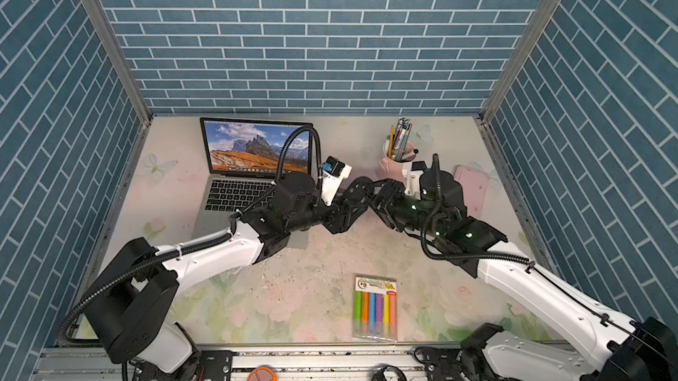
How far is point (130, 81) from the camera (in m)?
1.13
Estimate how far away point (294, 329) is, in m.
0.81
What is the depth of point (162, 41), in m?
1.05
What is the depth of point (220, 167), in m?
1.05
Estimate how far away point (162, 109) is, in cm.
125.4
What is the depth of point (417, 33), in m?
1.04
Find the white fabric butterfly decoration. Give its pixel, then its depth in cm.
(151, 160), 111.6 cm
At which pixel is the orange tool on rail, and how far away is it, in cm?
(262, 378), 71.3 cm
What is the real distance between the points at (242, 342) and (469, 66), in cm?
101.1
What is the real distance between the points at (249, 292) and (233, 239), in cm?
35.6
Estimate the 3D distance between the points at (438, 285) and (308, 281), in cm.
31.8
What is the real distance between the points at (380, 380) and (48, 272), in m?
0.75
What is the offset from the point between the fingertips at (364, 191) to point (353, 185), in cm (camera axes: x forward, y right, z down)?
0.3, -2.2, -1.4
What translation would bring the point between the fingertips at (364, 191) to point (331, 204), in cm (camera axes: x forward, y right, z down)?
-8.1, -7.8, 1.6
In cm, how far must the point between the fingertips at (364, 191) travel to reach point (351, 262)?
22.5
